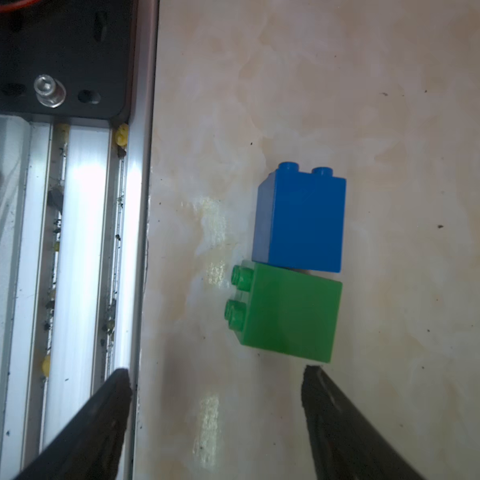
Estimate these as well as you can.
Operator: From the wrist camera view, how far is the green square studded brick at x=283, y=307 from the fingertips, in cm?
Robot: The green square studded brick at x=283, y=307 is 3.9 cm away.
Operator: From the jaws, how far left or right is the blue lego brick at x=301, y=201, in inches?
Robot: 1.4 in to the right.
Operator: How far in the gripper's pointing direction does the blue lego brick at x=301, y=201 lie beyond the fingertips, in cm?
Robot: Estimated 4.6 cm.
